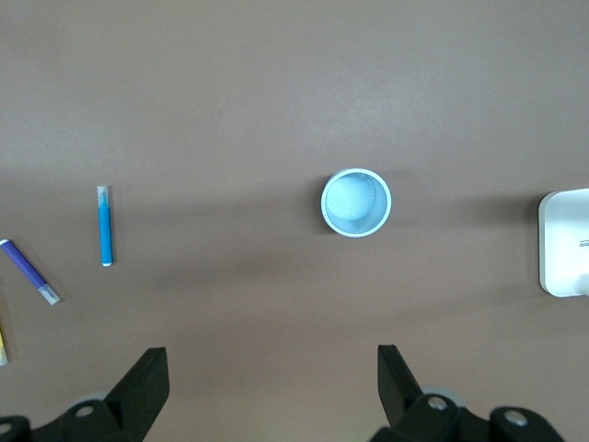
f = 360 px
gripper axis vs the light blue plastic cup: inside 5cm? no
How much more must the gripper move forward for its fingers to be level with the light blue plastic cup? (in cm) about 39cm
